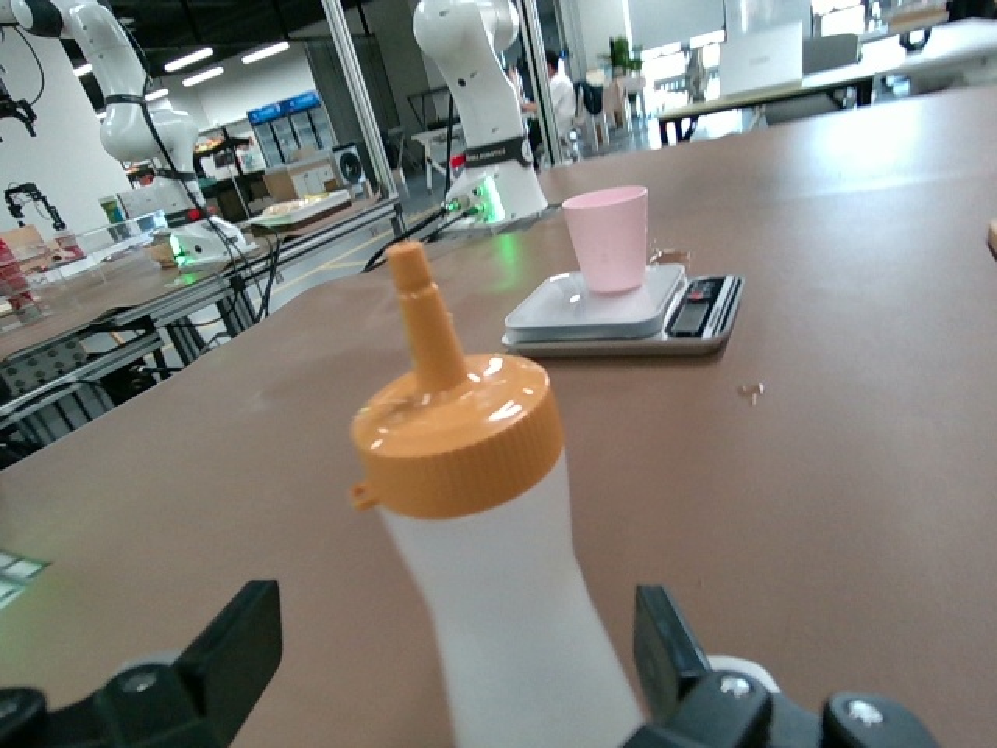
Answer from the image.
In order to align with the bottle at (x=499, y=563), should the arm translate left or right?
right
